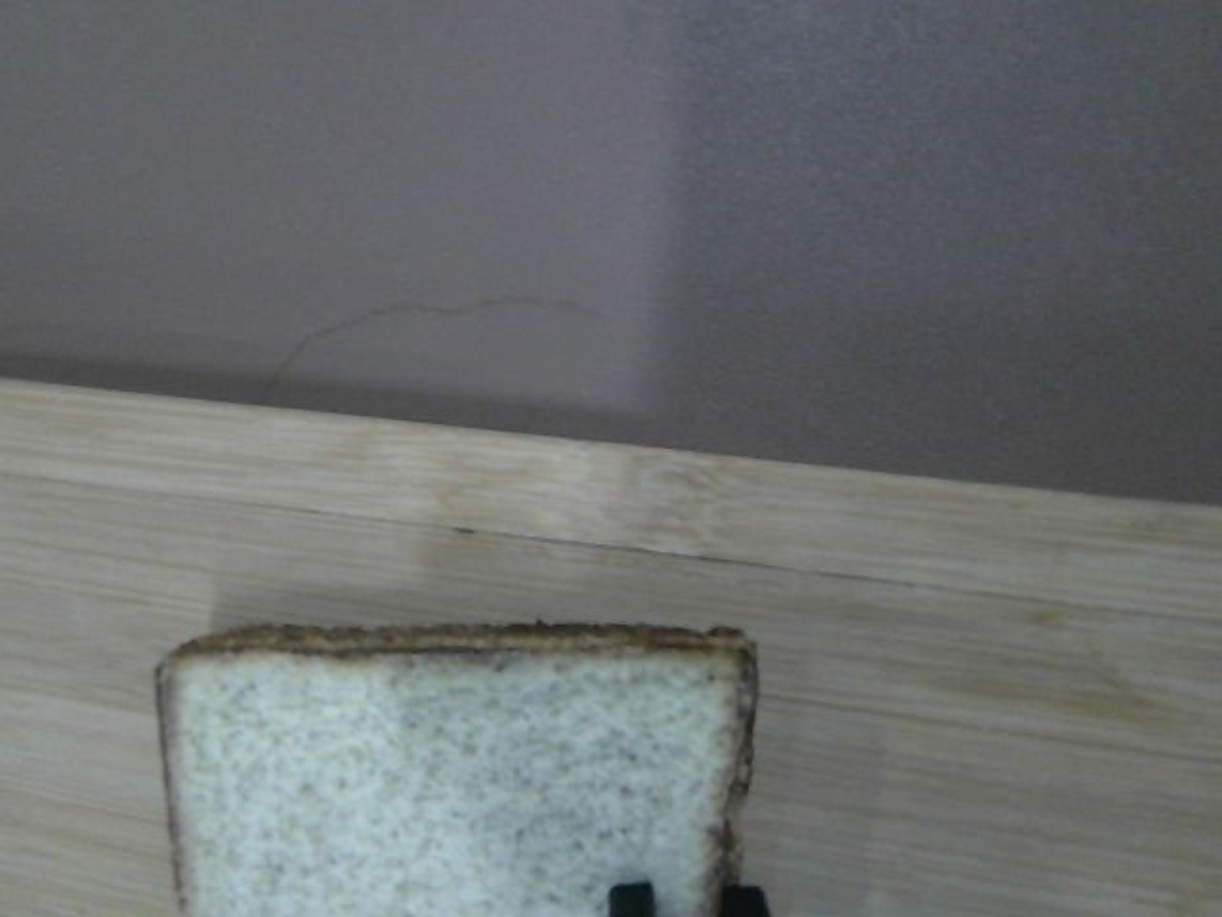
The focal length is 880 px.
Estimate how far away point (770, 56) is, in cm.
17.0
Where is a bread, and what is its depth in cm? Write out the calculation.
Position in the image: (434, 772)
Opposite edges: (165, 770), (749, 770)
Size in the image = 749 − 165 = 584 px
Actual size ≈ 9.6 cm
Depth = focal length × actual size ÷ size in the image = 880 × 9.6 ÷ 584 = 14.5 cm
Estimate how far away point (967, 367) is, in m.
0.16
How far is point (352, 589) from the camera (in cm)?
17.0
